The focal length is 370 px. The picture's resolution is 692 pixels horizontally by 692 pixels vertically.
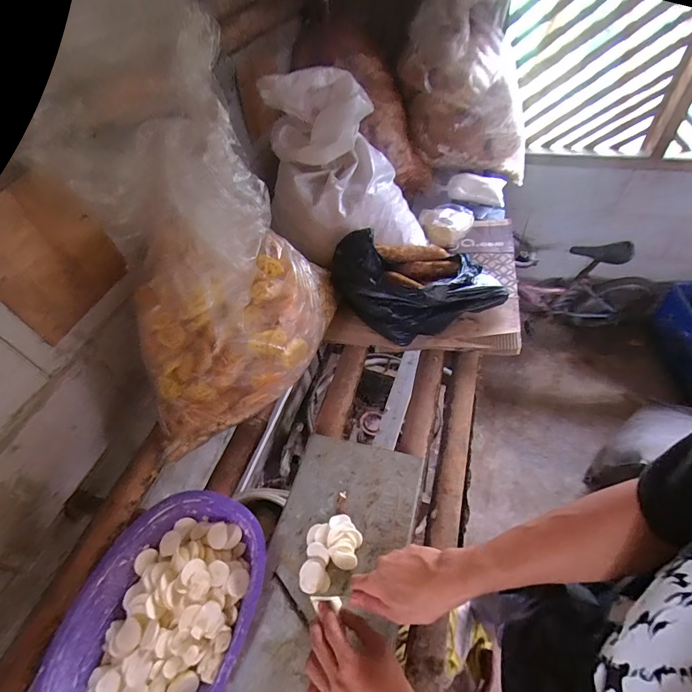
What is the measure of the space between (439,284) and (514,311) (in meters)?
0.192

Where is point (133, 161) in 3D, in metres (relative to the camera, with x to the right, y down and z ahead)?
(-0.276, -0.241, 0.489)

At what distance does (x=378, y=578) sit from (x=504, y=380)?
1499 mm

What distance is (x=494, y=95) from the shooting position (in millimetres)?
1018

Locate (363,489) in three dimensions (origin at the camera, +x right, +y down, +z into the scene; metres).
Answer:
(0.030, 0.232, 0.612)

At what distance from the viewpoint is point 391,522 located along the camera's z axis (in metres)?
0.573

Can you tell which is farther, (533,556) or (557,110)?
(557,110)

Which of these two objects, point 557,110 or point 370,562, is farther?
point 557,110

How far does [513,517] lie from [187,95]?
1.568 meters

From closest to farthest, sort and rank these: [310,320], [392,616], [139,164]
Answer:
[392,616]
[139,164]
[310,320]

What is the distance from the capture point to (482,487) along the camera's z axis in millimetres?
1496

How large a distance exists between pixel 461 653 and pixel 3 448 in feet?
3.218

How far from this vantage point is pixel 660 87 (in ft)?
3.998

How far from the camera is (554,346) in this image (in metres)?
1.820

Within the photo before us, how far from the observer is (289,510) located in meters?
0.611

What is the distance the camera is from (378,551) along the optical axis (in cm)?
55.3

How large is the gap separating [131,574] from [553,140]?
5.804 feet

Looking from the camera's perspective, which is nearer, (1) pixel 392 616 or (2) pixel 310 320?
(1) pixel 392 616

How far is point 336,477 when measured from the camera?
633 millimetres

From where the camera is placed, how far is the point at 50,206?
1.839 feet

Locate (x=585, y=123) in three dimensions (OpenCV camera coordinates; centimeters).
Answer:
(88.2, -81.8, 134.3)

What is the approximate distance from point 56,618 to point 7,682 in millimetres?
78

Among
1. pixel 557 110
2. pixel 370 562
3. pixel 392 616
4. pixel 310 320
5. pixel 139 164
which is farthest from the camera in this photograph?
pixel 557 110
